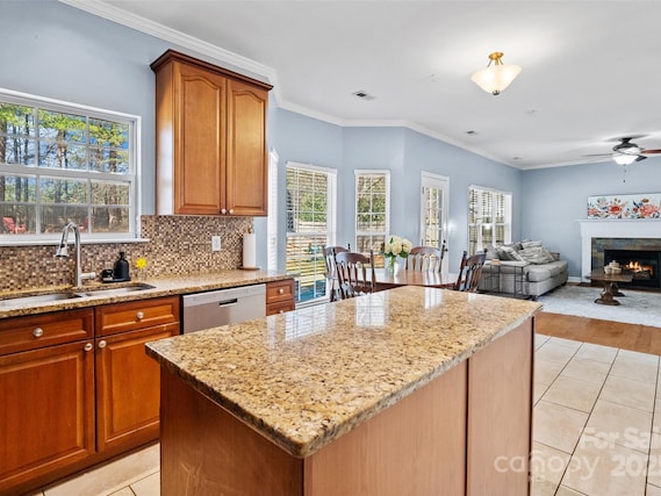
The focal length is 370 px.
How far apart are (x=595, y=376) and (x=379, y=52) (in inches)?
132

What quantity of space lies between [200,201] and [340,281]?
1421 mm

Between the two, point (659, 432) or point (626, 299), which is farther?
point (626, 299)

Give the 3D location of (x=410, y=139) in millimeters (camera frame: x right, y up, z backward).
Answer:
(1144, 1544, -5322)

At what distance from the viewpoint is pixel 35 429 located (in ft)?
5.76

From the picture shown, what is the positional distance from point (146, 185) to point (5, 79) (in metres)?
0.95

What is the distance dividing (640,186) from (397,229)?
20.1 ft

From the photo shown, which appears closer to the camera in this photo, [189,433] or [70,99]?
[189,433]

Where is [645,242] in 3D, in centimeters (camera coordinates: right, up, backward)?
(646, 12, -769)

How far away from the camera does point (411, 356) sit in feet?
3.23

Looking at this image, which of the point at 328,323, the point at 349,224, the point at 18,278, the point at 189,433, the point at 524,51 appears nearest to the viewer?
the point at 189,433

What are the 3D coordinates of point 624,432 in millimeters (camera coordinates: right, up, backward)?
(1848, -1162, -2353)

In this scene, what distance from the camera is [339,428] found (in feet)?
2.13

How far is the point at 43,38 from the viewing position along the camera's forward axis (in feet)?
7.48

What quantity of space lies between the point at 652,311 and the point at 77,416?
23.1ft

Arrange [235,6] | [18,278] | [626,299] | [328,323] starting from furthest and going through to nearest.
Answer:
[626,299] → [235,6] → [18,278] → [328,323]

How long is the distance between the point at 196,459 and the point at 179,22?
293 centimetres

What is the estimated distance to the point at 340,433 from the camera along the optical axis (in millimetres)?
653

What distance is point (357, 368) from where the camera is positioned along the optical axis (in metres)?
0.90

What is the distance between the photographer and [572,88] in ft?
13.5

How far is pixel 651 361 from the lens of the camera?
351 cm

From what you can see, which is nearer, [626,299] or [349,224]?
[349,224]

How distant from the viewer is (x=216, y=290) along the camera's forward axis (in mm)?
2408
